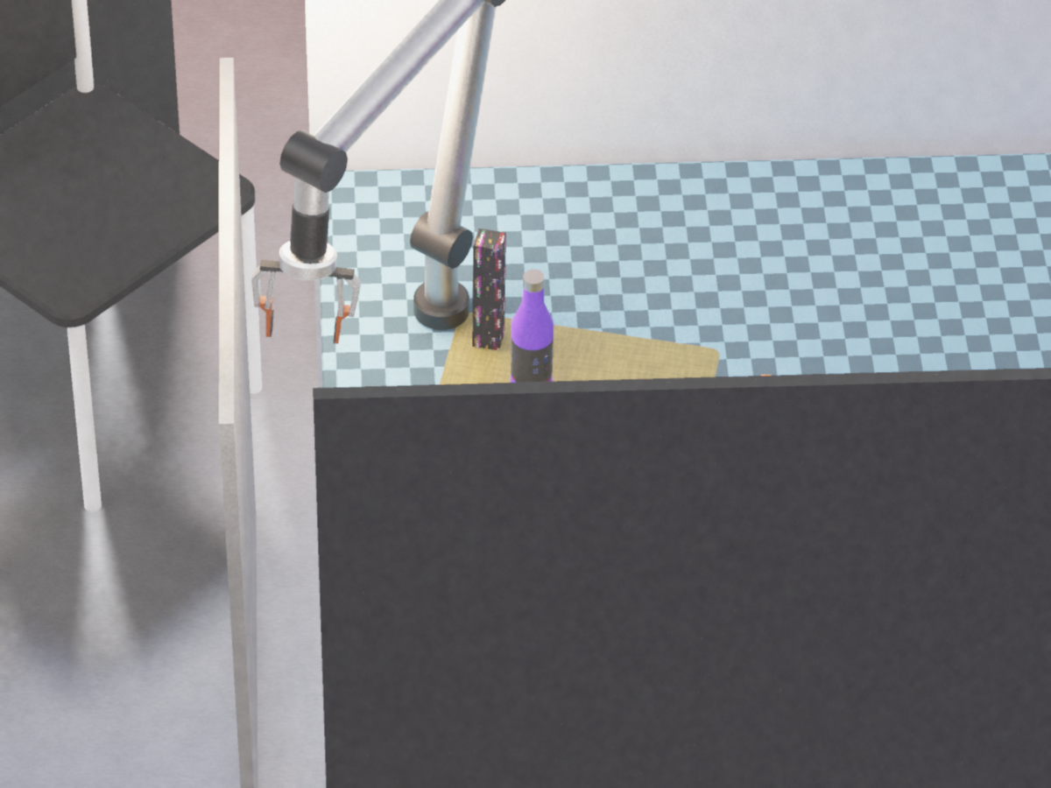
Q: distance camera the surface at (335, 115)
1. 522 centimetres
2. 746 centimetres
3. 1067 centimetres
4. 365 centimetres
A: 1.
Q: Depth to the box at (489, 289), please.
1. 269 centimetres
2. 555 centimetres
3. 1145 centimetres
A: 2.
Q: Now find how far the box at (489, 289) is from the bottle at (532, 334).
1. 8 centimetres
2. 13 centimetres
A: 2.
